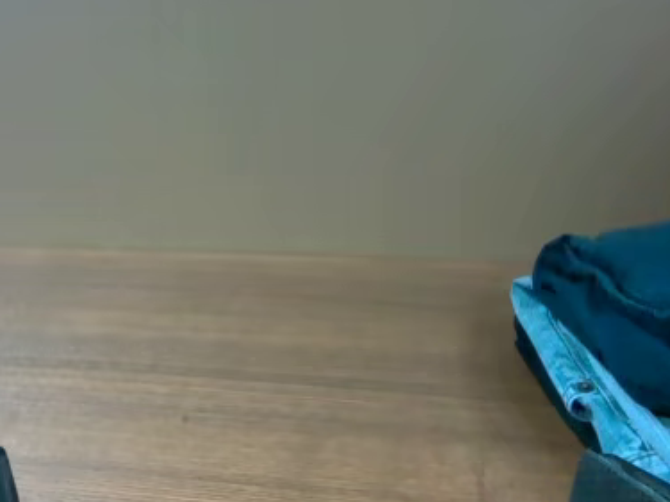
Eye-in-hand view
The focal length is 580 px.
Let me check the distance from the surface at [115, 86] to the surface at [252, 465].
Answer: 41.2 centimetres or so.
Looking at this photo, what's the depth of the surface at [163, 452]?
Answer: About 36.0 centimetres from the camera.
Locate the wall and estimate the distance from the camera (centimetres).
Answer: [276, 92], 57.2 centimetres
